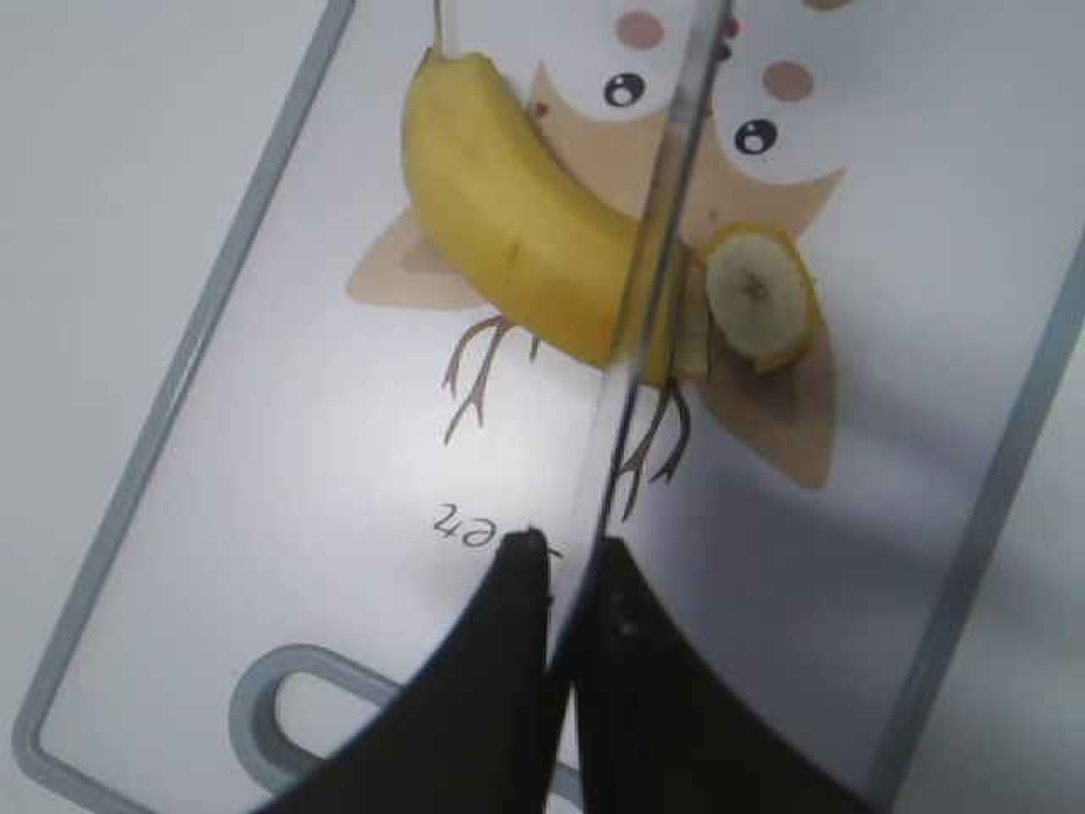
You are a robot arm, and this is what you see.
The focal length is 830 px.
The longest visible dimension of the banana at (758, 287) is 3.7 cm.
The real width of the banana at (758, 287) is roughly 2.5 cm.
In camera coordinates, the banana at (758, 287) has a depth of 20.4 cm.
